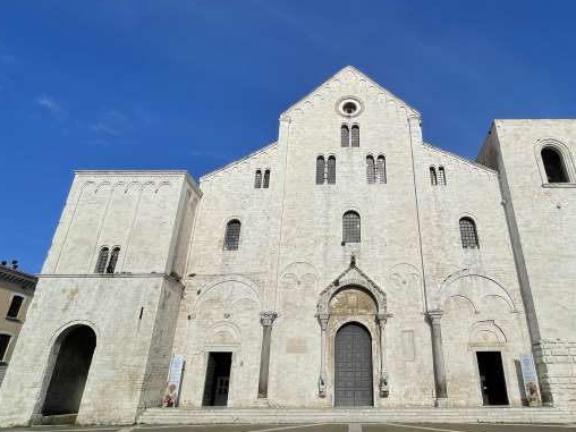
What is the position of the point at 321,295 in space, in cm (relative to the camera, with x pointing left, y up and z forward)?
(-173, -379, 1740)

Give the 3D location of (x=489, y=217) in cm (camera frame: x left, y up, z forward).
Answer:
(-1069, -4, 1780)

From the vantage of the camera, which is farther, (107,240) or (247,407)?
(107,240)

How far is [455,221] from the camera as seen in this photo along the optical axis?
1800cm

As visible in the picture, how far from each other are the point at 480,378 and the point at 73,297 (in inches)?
735

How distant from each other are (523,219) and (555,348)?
6.17 m

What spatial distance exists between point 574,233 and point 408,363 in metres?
10.3

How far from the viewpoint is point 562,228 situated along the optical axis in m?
15.9

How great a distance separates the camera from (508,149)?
1838 cm

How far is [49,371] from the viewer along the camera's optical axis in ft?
57.1

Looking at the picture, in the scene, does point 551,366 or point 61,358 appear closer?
point 551,366

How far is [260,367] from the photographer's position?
666 inches

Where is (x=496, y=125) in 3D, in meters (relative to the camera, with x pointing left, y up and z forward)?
(-11.76, 5.14, 18.96)

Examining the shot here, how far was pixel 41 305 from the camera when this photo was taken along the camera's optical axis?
59.8ft

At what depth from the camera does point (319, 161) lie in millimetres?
21270

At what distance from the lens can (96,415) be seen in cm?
1580

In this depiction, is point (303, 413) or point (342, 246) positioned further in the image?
point (342, 246)

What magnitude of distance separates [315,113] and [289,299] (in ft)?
37.4

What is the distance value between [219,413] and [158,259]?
24.4ft

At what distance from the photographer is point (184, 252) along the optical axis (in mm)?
20028

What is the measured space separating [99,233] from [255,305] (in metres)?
8.36
